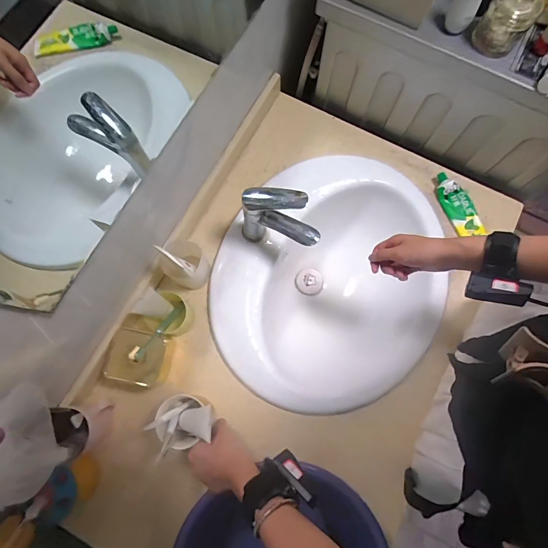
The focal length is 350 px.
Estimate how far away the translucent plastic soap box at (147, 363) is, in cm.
63.5
